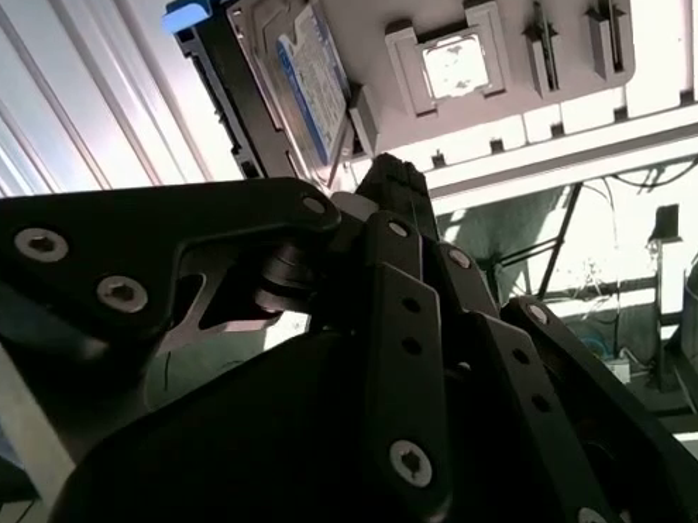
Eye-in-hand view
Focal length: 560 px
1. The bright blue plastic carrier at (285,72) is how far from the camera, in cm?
Approx. 22.8 cm.
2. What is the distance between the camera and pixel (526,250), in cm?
Approx. 137.3 cm.
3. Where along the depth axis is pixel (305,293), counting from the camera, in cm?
Approx. 11.8 cm.
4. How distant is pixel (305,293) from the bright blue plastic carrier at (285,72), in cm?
Approx. 14.0 cm.
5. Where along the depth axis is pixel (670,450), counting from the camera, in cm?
Approx. 9.3 cm.
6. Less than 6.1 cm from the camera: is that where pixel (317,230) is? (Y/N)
N.
